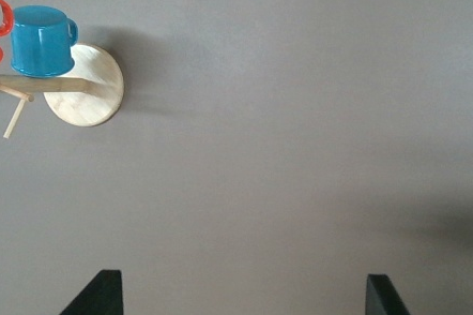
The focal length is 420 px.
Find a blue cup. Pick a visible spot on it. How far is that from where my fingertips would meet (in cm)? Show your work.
Where the fingertips would meet: pixel (244, 297), depth ≈ 16.4 cm
Blue cup: pixel (43, 34), depth ≈ 50.2 cm
Ahead = object depth − fingertip depth = 50.2 − 16.4 = 33.8 cm
Right of the fingertips ≈ -26.7 cm
Down from the fingertips ≈ -19.1 cm
Total distance = √(ahead² + right² + down²) = √(33.8² + (-26.7)² + (-19.1)²) = 47.1 cm
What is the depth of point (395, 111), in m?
0.633
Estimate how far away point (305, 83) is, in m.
0.638
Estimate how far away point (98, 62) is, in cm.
64.6
